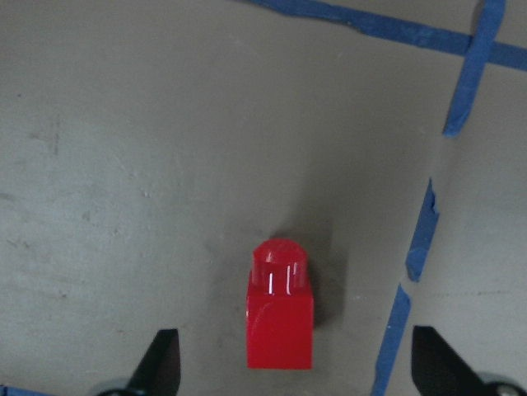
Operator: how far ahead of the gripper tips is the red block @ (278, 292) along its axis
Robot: about 1.8 cm
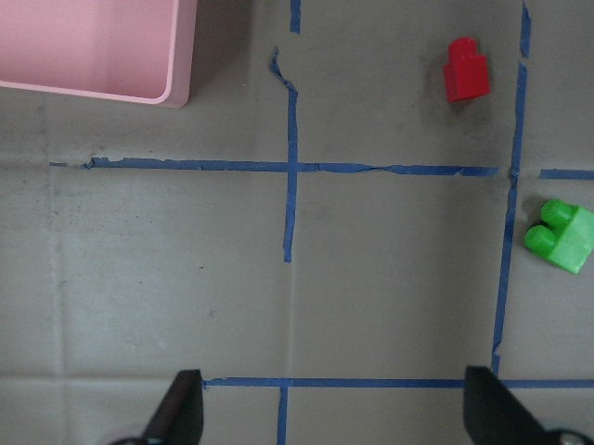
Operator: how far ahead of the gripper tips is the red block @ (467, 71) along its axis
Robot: about 27.2 cm
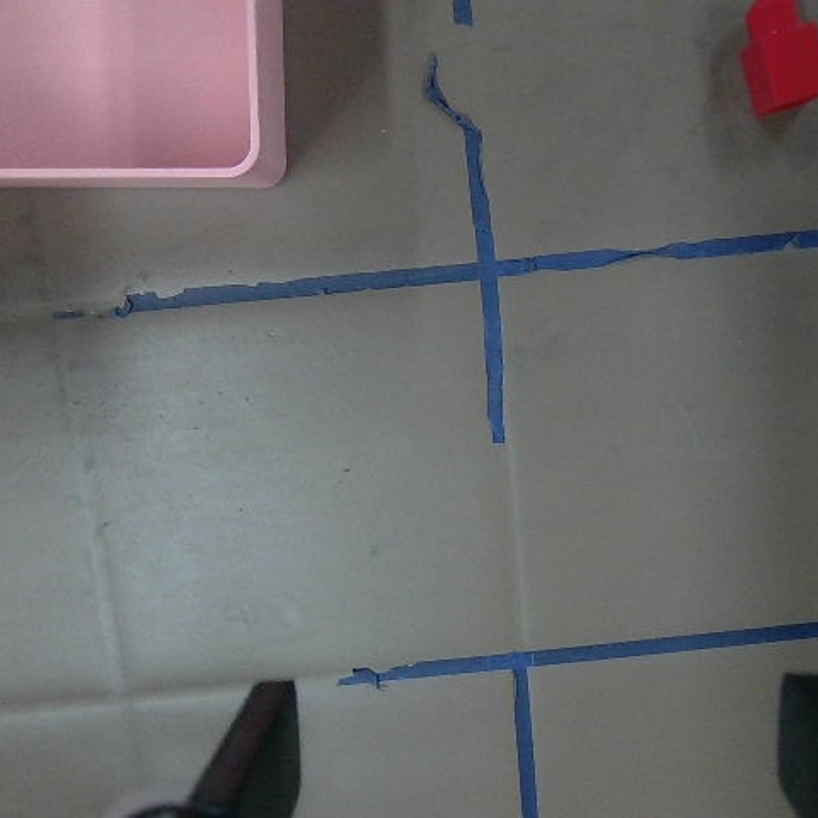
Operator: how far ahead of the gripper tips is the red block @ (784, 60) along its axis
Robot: about 27.6 cm
